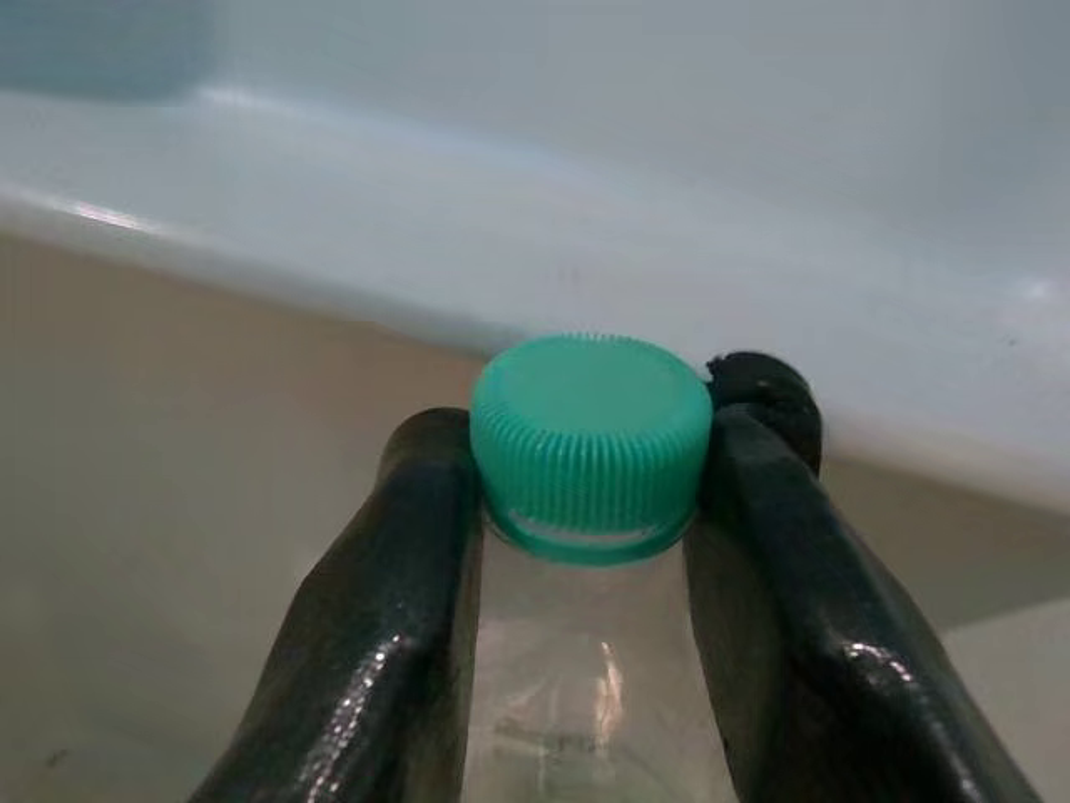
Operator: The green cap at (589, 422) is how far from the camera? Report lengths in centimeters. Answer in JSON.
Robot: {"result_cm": 7.7}
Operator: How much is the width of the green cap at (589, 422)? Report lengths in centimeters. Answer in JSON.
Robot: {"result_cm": 2.8}
